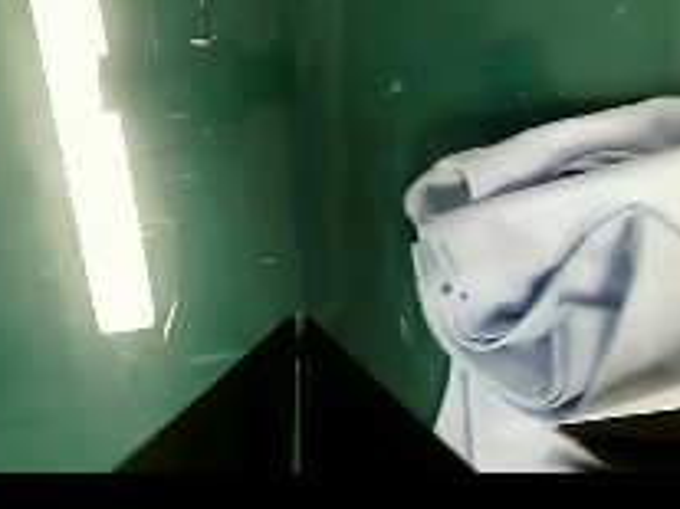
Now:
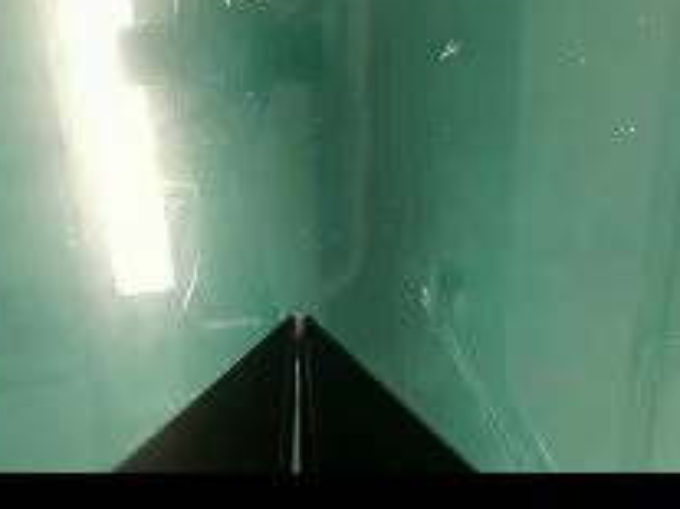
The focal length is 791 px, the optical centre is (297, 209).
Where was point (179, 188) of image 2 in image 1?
[156, 223]
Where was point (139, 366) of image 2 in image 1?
[119, 404]
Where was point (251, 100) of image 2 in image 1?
[227, 133]
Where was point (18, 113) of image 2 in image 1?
out of view
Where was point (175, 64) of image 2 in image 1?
[152, 99]
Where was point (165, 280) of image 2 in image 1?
[147, 317]
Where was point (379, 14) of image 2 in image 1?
[349, 48]
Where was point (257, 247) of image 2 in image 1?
[236, 280]
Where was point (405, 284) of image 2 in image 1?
[384, 313]
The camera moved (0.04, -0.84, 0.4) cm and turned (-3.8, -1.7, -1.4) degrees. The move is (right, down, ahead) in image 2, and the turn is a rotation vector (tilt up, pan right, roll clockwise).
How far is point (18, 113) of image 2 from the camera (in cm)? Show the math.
In image 1: out of view, so can't triangulate
Depth by eye ≈ 30.2 cm
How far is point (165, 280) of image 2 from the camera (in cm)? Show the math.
In image 1: (147, 317)
Lens distortion: small
Without the rotation = (147, 317) rotated by (3.8, 1.7, 1.4) degrees = (170, 260)
Parallax in y = 260 − 280 = -20 px
Pixels from centre = 260 − 209 = 51 px
Depth = (focal length × move down − pixels from centre × move ahead) / parallax = (791 × (-0.84) − 51 × 0.4) / (-20) = (-664.44 − 20.4) / (-20) = -684.84 / (-20) = 34.2 cm
